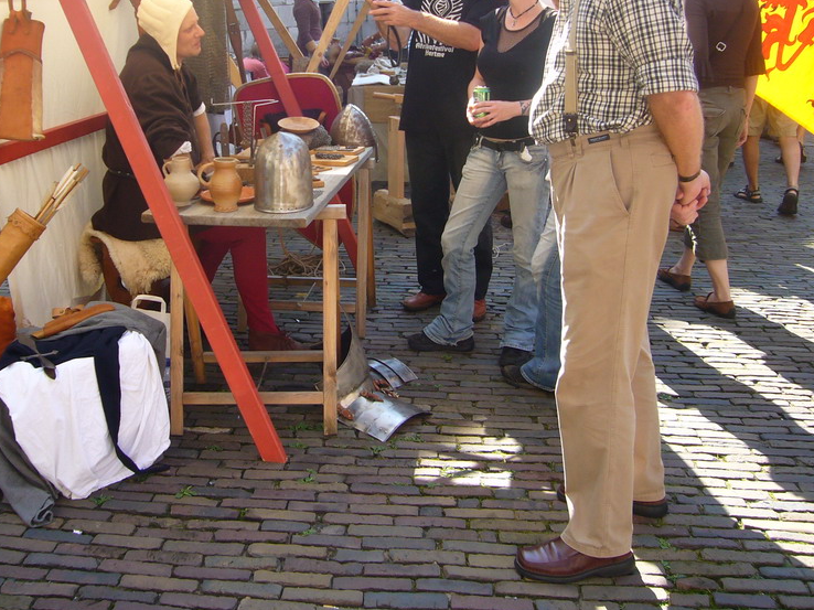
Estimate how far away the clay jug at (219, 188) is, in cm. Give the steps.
Edges: (221, 157), (221, 212)
Physical size ≈ 22.1 cm
Size in pixels = 212 − 157 = 55 px
Focal length ≈ 900 px
Distance from the camera = focal length × physical size / size in pixels = 900 × 22.1 / 55 = 361.6 cm
